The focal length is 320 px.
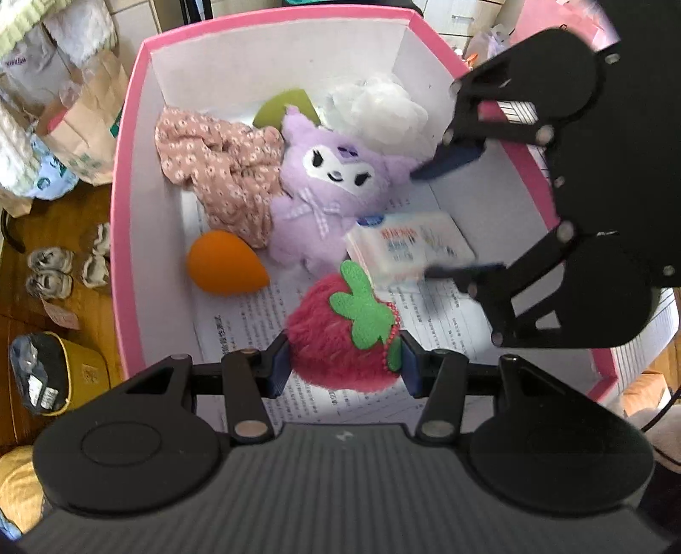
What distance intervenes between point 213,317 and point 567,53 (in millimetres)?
239

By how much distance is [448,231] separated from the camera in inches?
8.40

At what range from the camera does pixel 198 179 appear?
0.18 meters

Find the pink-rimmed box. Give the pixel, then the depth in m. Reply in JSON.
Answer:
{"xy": [124, 191], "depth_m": 0.114}

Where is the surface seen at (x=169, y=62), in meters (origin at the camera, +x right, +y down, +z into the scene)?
(-0.122, -0.141, 0.166)

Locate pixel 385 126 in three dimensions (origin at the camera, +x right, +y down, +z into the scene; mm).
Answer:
(31, -97, 213)

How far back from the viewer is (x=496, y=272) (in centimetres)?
14.1

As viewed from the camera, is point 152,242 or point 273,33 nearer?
point 152,242

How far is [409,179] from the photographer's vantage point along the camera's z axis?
225 millimetres

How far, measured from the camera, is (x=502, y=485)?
38 millimetres

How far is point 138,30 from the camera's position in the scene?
0.63 meters

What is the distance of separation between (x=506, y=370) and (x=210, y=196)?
0.600ft

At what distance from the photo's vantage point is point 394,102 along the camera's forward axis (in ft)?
0.69

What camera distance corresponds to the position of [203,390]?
89 mm

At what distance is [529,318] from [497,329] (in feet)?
0.09

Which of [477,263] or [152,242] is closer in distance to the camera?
[152,242]

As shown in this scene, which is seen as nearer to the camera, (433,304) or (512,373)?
(512,373)

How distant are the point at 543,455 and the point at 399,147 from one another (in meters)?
0.21
